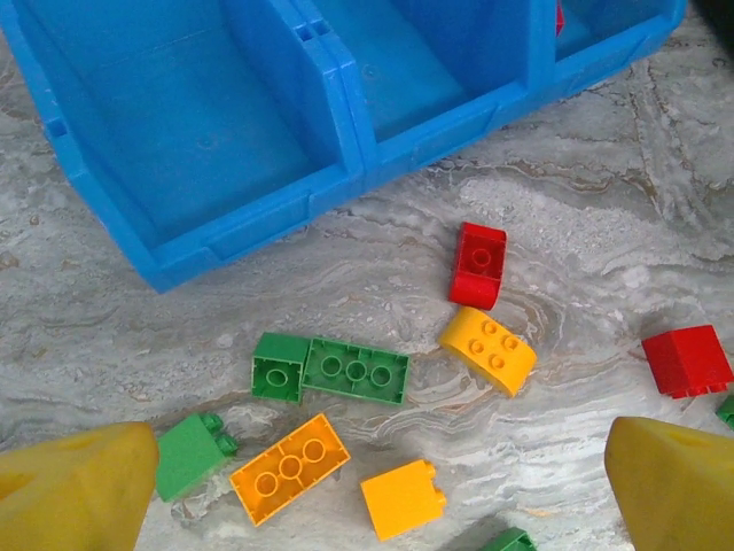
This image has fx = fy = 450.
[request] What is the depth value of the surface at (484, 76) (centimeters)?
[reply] 35.9 cm
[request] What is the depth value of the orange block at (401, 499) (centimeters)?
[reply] 24.9 cm
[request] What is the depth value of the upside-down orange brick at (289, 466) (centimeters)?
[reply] 26.3 cm
